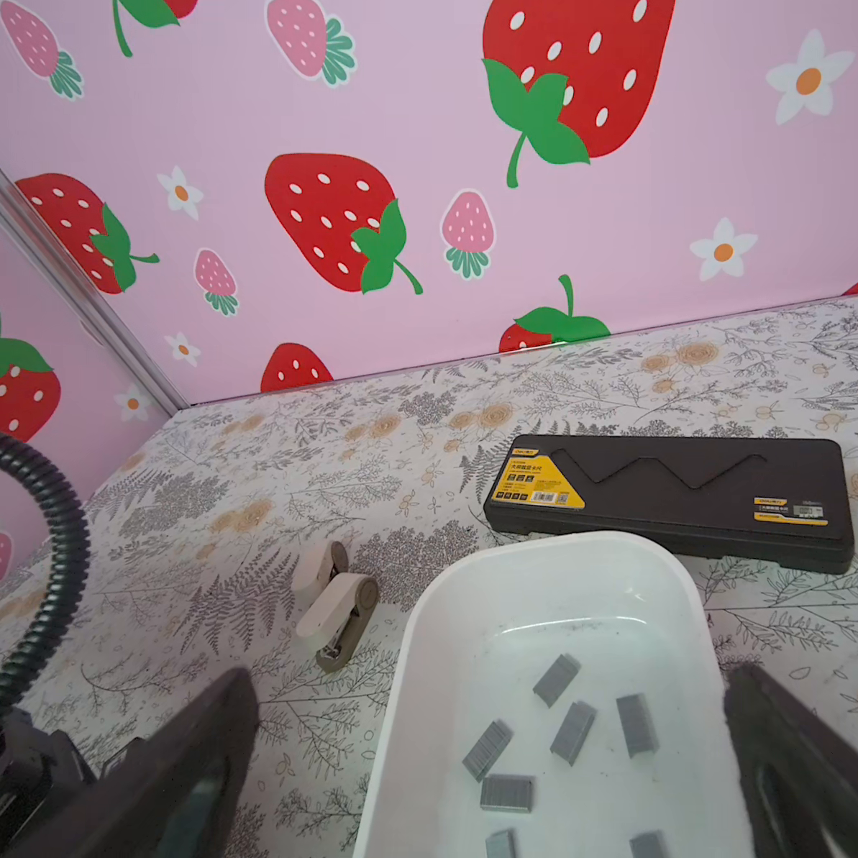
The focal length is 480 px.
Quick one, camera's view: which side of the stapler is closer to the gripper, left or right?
Right.
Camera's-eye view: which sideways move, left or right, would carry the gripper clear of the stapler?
Right.
